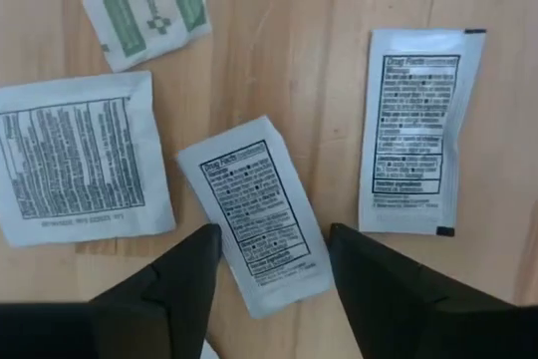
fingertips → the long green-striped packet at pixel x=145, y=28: 0.073 meters
